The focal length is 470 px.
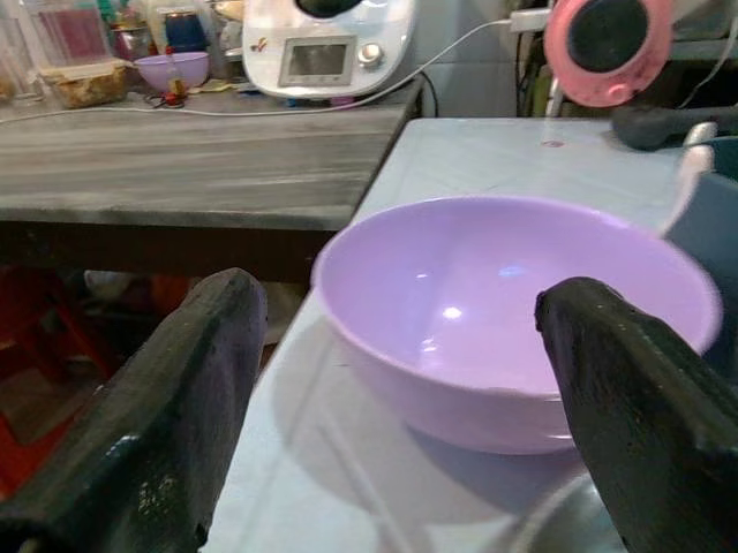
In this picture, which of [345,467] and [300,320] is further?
[300,320]

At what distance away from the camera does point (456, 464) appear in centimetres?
17.7

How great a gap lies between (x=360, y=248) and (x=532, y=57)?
0.70 meters

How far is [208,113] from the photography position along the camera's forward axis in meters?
0.75

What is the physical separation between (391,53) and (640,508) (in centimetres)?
71.7

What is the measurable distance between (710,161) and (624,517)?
0.481 feet

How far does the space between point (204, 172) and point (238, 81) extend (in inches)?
20.03

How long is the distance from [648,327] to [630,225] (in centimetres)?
14.3

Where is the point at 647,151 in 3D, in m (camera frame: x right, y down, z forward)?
(0.287, -0.124, 0.481)

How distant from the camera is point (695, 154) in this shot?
0.17 meters

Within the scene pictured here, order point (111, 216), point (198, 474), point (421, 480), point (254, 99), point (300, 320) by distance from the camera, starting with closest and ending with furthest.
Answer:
1. point (198, 474)
2. point (421, 480)
3. point (300, 320)
4. point (111, 216)
5. point (254, 99)

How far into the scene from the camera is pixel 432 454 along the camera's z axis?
0.596 ft

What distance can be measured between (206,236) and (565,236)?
0.32 m

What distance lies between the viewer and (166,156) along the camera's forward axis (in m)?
0.56

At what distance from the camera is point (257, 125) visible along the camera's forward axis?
2.189 ft

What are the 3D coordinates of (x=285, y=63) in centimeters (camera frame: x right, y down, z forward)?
(-13.1, -32.7, 73.3)

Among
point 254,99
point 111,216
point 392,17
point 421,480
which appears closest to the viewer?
point 421,480

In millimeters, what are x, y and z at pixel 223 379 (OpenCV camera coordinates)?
(-23, 17, 73)

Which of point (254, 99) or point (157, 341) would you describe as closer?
point (157, 341)

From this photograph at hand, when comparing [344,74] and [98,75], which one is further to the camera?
[98,75]

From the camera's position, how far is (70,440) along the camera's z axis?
0.05 meters

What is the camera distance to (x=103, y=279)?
3.710 ft

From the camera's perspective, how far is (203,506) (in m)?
0.07
